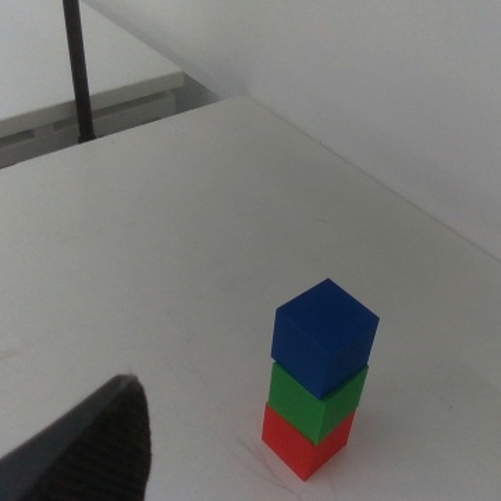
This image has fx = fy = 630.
Are the gripper fingertips closer than 0.69 m to the green cube located at x=313, y=415? Yes or no?

yes

Current distance from fingertips to the blue cube located at x=326, y=324? No need to be exact.

Estimated at 0.29 m.

